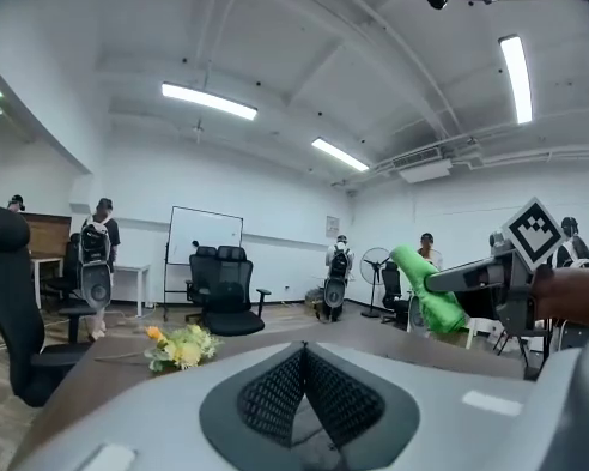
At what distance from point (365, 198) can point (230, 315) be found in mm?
4302

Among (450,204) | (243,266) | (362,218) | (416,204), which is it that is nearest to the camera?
(243,266)

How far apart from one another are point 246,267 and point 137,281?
7.215ft

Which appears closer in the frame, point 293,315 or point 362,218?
point 293,315

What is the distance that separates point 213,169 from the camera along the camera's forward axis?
10.521 ft

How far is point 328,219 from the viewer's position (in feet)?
14.960

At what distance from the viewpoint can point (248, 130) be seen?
3033 millimetres

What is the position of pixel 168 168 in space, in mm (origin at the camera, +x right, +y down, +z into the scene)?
(-2205, -1216, 2781)

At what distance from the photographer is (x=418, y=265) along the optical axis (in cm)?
23.0

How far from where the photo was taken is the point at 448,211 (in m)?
2.820

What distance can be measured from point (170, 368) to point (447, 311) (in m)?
0.592

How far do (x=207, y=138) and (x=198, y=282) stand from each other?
2572 mm

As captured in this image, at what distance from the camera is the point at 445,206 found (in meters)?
2.869

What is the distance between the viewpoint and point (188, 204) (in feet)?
9.702

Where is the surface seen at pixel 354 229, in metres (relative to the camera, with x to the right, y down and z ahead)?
(1.642, -0.182, 4.772)

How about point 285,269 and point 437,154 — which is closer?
point 437,154

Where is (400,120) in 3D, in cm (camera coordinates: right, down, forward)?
(173.4, -197.8, 253.4)

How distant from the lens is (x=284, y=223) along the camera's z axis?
390.7 centimetres

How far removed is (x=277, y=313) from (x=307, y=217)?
223.6cm

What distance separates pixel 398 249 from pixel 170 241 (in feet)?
10.100

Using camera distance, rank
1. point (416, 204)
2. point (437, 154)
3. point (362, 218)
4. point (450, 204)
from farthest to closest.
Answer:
point (362, 218), point (416, 204), point (450, 204), point (437, 154)

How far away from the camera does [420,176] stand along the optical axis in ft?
10.028
